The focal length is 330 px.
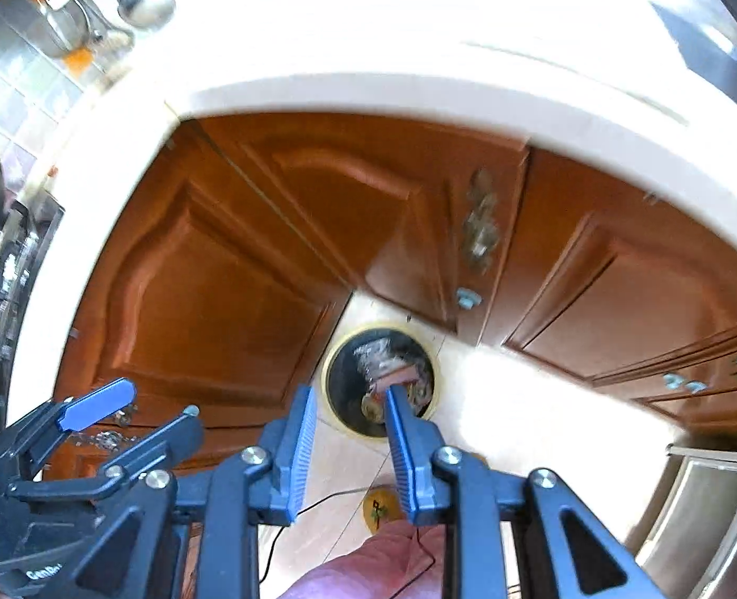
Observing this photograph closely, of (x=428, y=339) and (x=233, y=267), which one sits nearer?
(x=233, y=267)

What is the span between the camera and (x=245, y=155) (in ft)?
1.107

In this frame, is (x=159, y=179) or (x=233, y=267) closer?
(x=159, y=179)

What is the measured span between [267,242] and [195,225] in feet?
0.481

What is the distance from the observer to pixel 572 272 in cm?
24.7

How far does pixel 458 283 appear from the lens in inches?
16.74

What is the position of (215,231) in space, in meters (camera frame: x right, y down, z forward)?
(-0.208, -0.095, 0.399)

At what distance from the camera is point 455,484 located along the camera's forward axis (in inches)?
2.71

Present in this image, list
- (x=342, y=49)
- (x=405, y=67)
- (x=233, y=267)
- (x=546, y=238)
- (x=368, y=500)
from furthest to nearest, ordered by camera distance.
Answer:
(x=368, y=500) → (x=233, y=267) → (x=546, y=238) → (x=342, y=49) → (x=405, y=67)

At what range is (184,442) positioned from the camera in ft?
0.364

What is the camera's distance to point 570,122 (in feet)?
0.378

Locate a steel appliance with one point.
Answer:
(706, 515)

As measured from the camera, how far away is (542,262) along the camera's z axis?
0.861 ft

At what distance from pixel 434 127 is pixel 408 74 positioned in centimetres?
3.9

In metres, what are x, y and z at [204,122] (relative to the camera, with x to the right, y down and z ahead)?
(-0.178, -0.199, 0.283)

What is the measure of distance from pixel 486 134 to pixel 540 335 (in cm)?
40.5

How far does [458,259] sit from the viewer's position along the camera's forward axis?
1.151 ft

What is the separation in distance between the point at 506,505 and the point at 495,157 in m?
0.180
